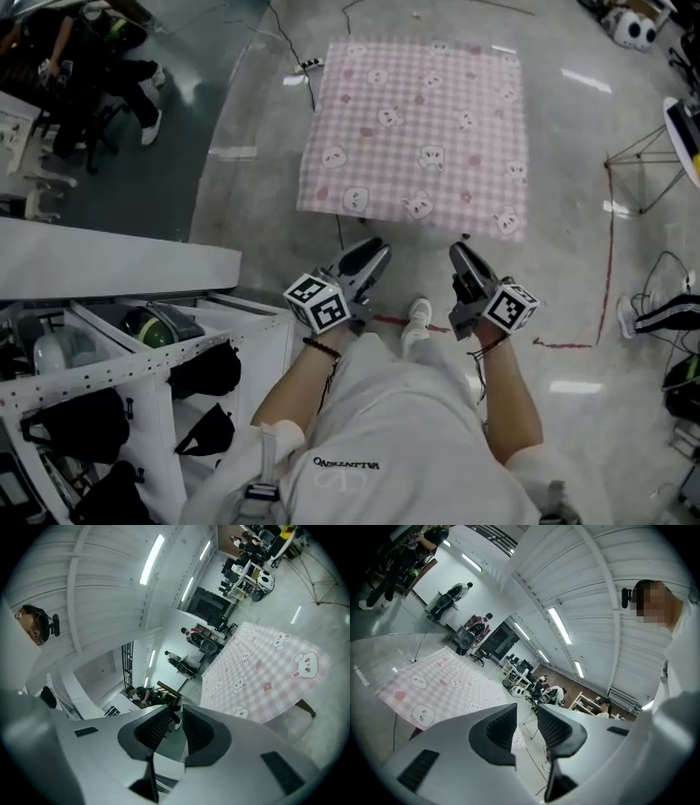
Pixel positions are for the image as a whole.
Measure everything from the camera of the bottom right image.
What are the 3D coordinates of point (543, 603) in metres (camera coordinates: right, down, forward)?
(0.515, -1.718, 1.990)

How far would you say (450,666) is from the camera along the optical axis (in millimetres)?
476

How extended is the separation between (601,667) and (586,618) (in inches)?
73.71

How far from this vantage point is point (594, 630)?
1573mm

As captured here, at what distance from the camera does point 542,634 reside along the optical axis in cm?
337.7

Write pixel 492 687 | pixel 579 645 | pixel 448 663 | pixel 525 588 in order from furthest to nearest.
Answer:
pixel 579 645, pixel 525 588, pixel 492 687, pixel 448 663

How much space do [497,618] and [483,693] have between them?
3127mm

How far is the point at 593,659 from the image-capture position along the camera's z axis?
231.9 centimetres

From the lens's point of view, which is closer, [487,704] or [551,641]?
[487,704]

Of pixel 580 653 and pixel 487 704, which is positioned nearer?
pixel 487 704

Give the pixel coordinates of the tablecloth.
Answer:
(443,684)

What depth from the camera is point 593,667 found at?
2.607 meters

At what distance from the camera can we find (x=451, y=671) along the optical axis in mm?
450

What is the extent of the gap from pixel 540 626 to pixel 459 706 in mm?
3314

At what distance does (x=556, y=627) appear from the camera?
8.153 ft

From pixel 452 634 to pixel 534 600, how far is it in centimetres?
291.0

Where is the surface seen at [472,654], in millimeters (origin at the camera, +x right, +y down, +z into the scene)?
(-1823, -328, 2565)

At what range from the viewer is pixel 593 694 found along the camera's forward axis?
3269mm
